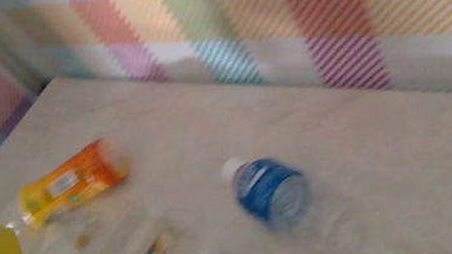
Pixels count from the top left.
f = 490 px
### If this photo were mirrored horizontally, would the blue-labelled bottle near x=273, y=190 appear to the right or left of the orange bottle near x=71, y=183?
Left

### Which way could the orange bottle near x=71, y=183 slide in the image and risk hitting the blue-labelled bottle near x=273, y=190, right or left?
Right

